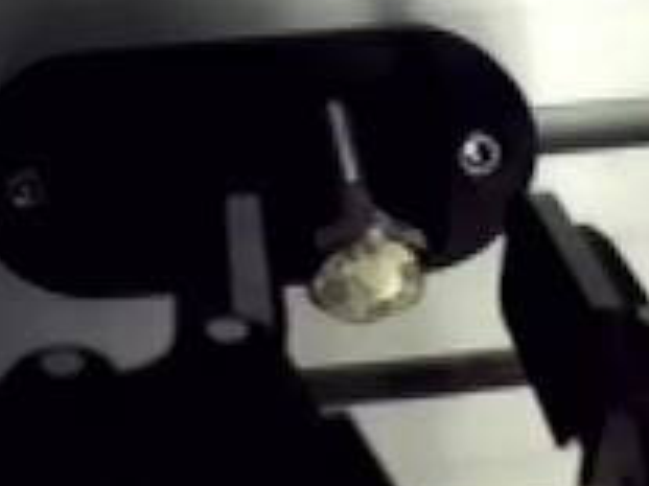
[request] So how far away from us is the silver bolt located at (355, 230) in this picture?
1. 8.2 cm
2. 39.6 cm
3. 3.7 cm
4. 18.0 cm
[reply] 4.
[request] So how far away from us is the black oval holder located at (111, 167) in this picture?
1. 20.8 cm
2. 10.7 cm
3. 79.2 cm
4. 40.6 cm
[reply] 1.
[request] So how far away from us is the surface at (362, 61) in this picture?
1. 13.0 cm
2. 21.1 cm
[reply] 2.
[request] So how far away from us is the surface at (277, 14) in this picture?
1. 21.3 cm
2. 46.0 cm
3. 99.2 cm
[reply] 1.
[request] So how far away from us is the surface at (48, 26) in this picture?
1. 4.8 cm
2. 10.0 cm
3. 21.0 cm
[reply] 3.
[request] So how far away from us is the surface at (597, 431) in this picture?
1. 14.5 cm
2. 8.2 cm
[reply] 1.
